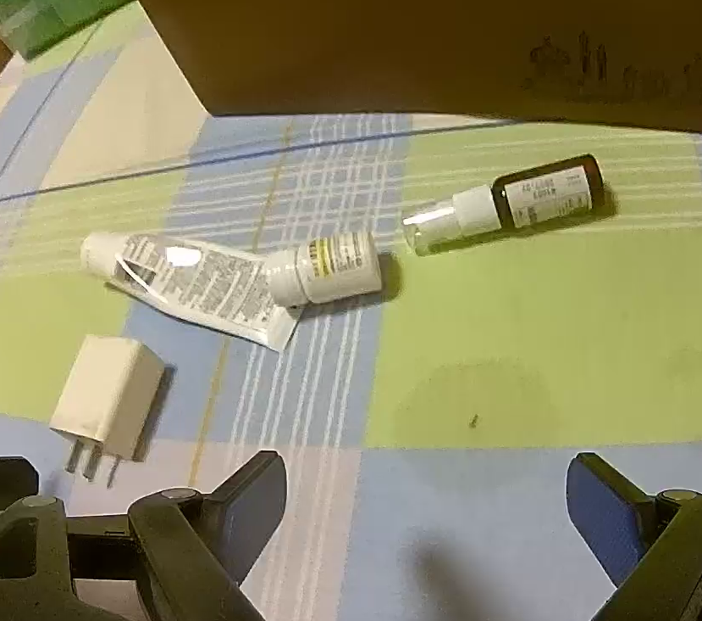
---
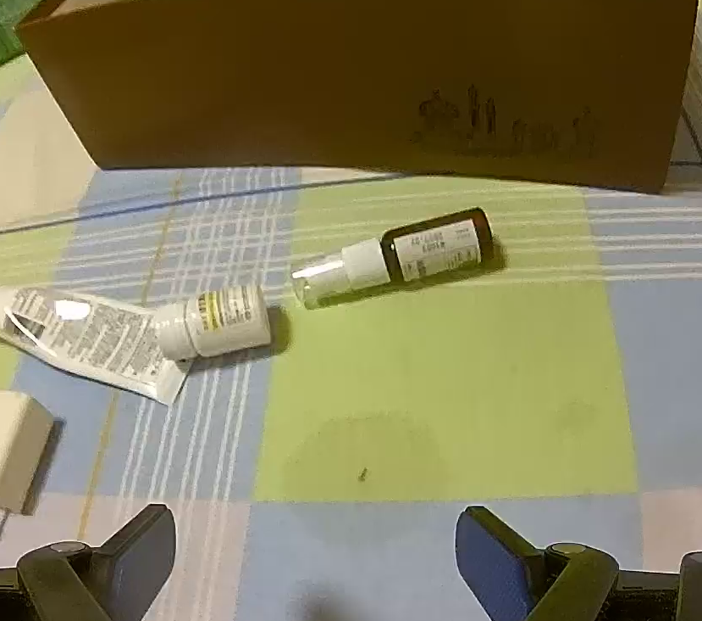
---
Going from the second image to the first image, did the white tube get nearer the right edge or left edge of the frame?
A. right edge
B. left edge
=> A
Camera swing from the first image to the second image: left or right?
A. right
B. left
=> A
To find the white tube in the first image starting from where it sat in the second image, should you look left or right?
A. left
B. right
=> B
